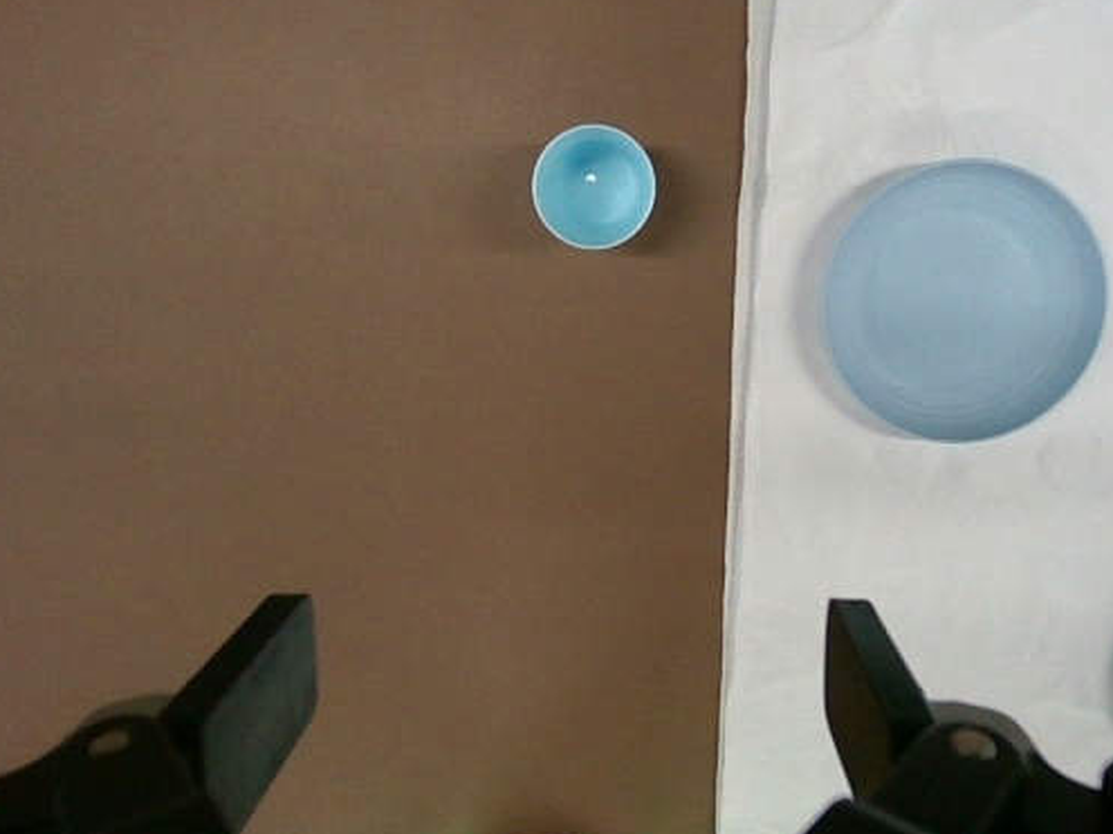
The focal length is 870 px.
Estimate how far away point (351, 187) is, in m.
0.621
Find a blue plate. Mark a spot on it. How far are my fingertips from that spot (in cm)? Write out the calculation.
Where the fingertips would meet: pixel (569, 649), depth ~ 16.4 cm
Blue plate: pixel (963, 276), depth ~ 61.1 cm
Forward = object depth - fingertip depth = 61.1 - 16.4 = 44.7 cm
Right of the fingertips ~ 24.9 cm
Down from the fingertips ~ -9.4 cm
Total distance = sqrt(forward**2 + right**2 + down**2) = sqrt(44.7**2 + 24.9**2 + (-9.4)**2) = 52.0 cm
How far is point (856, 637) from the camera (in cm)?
13.3
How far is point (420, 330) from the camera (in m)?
0.631
